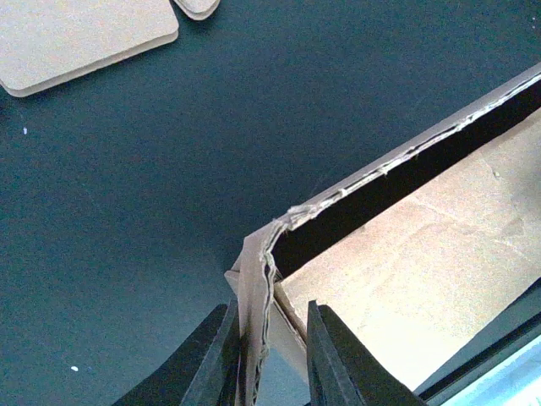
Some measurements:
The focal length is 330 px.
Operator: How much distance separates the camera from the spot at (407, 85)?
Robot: 0.369 metres
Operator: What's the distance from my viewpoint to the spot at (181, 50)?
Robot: 0.322 metres
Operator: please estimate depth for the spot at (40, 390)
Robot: 0.244 metres
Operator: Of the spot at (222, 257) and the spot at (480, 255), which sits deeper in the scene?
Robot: The spot at (222, 257)
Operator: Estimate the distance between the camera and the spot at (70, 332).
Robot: 0.255 metres
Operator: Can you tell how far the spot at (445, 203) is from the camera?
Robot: 0.136 metres
